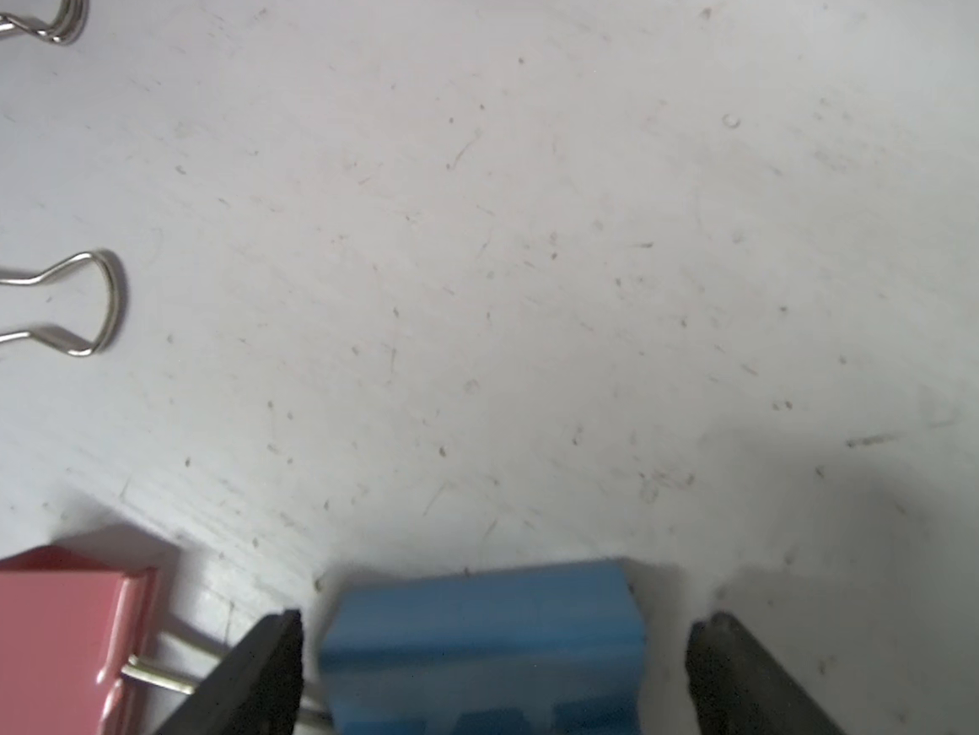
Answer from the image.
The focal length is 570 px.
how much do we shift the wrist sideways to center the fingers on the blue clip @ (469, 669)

left 0.4 cm

